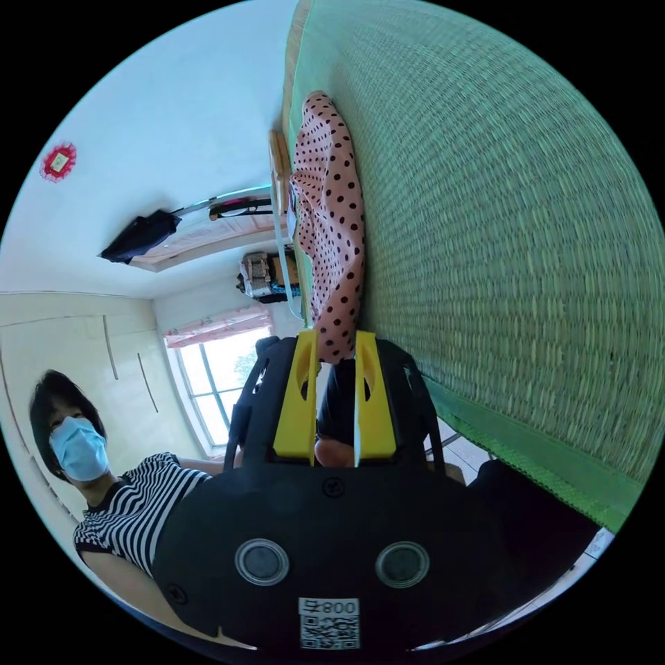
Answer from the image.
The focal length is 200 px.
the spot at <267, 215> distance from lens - 6.3 feet.
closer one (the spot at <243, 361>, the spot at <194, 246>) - The spot at <194, 246>.
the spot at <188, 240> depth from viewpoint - 6.1 feet.
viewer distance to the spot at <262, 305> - 12.1 feet.
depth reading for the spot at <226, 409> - 13.6 feet.
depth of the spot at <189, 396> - 12.5 feet.
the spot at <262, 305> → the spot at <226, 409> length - 8.9 feet.
